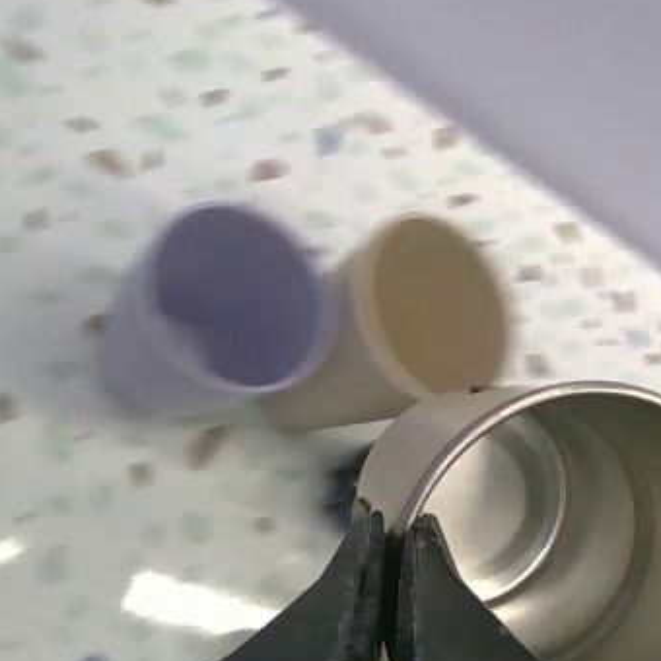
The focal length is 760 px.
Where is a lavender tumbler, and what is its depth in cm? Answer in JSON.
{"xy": [222, 319], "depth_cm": 36.4}
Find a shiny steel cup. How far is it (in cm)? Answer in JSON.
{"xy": [597, 514], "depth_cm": 19.4}
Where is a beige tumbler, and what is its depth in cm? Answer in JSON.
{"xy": [420, 296], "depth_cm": 37.3}
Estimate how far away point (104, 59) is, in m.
0.390
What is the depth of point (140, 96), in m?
0.398
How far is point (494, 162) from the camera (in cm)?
56.8
